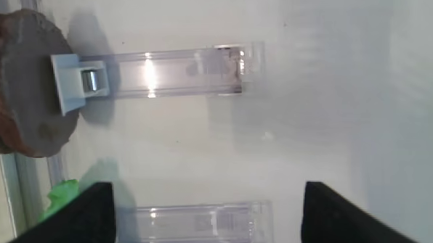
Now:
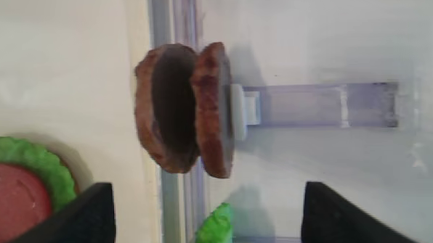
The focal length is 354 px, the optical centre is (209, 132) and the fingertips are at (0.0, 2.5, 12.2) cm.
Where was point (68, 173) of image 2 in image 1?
out of view
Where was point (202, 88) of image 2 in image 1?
out of view
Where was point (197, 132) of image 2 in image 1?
out of view
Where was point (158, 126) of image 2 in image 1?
out of view
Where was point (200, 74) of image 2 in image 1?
out of view
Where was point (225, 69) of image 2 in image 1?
[41, 38]
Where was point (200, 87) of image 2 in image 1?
out of view
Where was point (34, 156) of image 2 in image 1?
out of view
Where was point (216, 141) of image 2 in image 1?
[9, 120]
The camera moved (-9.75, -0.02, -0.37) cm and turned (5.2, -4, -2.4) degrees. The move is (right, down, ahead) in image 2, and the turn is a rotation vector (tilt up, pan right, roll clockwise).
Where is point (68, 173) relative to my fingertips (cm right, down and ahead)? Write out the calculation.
In image 1: out of view, so can't triangulate
Estimated depth ~ 29.5 cm
Right of the camera ~ -11.6 cm
Down from the camera ~ 3.3 cm
Offset = (right, down, depth) - fingertips = (-11.6, 3.3, 29.5) - (0.0, 2.5, 12.2) = (-11.6, 0.8, 17.3) cm
Would the fingertips close on that exact spot? no
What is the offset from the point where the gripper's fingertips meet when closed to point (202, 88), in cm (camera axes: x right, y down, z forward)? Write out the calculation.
In image 1: out of view, so can't triangulate
Estimated depth ~ 19.8 cm
Right of the camera = (x - centre x) * depth / focal length = (202 - 209) * 19.8 / 354 = -0.4 cm
Down from the camera = (y - centre y) * depth / focal length = (88 - 132) * 19.8 / 354 = -2.5 cm
Offset = (right, down, depth) - fingertips = (-0.4, -2.5, 19.8) - (0.0, 2.5, 12.2) = (-0.4, -5.0, 7.6) cm
Would the fingertips close on that exact spot? no
